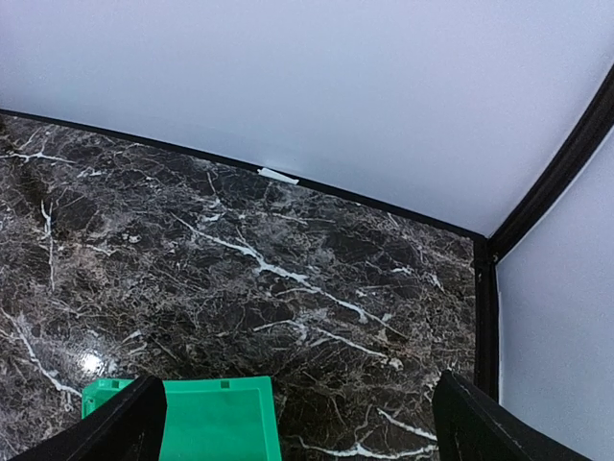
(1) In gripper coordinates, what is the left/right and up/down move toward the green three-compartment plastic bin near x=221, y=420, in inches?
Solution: left: 2.9 inches, down: 7.4 inches
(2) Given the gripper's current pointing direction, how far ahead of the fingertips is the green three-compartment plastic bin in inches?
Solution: around 4.1 inches
